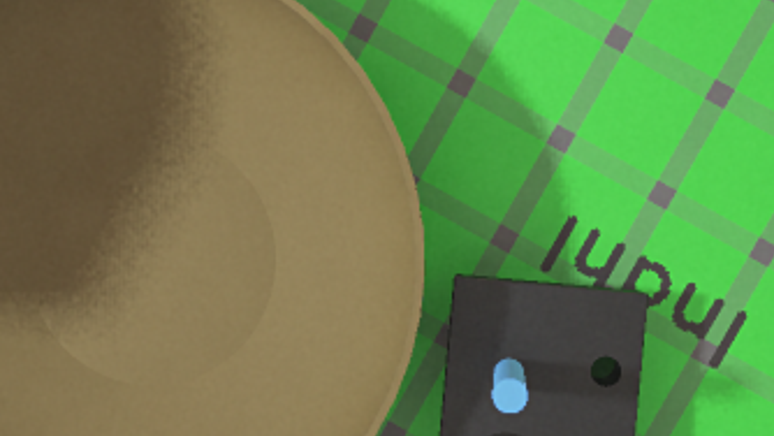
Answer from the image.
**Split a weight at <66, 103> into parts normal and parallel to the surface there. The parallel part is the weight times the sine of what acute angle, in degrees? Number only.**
22

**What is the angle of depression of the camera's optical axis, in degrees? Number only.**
84

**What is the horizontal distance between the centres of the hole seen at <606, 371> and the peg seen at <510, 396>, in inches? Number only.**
1

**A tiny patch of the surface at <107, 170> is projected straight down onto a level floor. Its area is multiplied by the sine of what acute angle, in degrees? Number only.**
90

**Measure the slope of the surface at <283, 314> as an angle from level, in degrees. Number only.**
20

